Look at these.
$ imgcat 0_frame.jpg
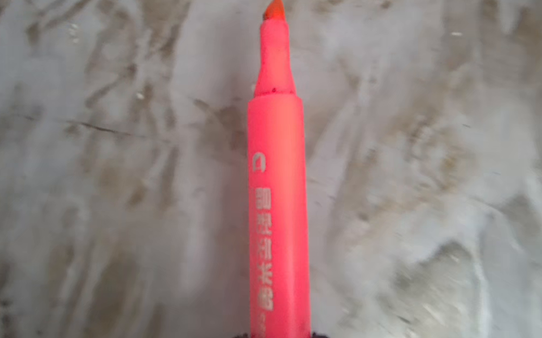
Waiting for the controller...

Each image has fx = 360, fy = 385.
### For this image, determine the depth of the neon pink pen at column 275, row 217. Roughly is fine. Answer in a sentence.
The range from the camera to the neon pink pen at column 275, row 217 is 4 in.

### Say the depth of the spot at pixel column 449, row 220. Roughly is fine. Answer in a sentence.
From where the picture was taken, the spot at pixel column 449, row 220 is about 5 in away.

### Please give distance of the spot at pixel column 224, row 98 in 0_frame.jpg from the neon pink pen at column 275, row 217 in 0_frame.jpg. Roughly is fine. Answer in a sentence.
The spot at pixel column 224, row 98 in 0_frame.jpg and the neon pink pen at column 275, row 217 in 0_frame.jpg sit about 2 in from each other.

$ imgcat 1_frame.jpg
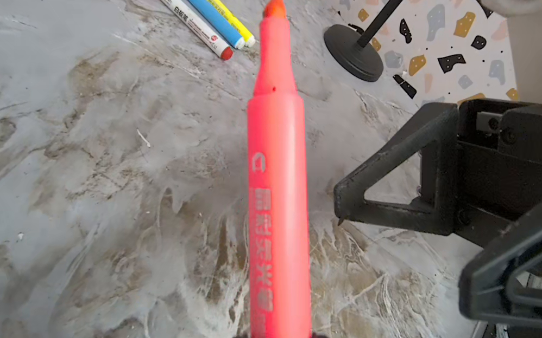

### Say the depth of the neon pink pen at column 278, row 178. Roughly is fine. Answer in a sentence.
Looking through the camera, the neon pink pen at column 278, row 178 is about 4 in away.

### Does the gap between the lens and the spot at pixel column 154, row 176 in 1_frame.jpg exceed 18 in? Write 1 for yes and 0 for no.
0

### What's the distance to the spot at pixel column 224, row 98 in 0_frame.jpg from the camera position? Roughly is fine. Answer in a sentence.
The spot at pixel column 224, row 98 in 0_frame.jpg is at a depth of 5 in.

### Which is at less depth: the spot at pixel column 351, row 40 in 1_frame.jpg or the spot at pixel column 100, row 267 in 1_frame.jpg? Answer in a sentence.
The spot at pixel column 351, row 40 in 1_frame.jpg and the spot at pixel column 100, row 267 in 1_frame.jpg differ in depth, and the closer of them is the spot at pixel column 100, row 267 in 1_frame.jpg.

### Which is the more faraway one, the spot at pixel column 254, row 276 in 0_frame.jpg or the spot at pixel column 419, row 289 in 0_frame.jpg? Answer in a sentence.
Between the spot at pixel column 254, row 276 in 0_frame.jpg and the spot at pixel column 419, row 289 in 0_frame.jpg, the object deeper in the scene is the spot at pixel column 419, row 289 in 0_frame.jpg.

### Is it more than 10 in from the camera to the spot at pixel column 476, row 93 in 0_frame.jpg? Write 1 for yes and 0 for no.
0

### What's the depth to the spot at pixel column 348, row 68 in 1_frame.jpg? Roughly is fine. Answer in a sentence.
Seen from the camera, the spot at pixel column 348, row 68 in 1_frame.jpg lies at a depth of 22 in.

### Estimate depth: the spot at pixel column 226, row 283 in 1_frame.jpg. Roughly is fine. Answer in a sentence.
The spot at pixel column 226, row 283 in 1_frame.jpg sits 11 in from the camera.

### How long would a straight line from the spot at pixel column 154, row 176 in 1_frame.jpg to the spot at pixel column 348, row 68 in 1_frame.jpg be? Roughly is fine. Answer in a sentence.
distance from the spot at pixel column 154, row 176 in 1_frame.jpg to the spot at pixel column 348, row 68 in 1_frame.jpg is roughly 15 in

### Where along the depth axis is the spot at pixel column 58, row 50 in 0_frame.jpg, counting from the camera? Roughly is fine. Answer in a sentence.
Along the camera's viewing axis, the spot at pixel column 58, row 50 in 0_frame.jpg is 4 in out.

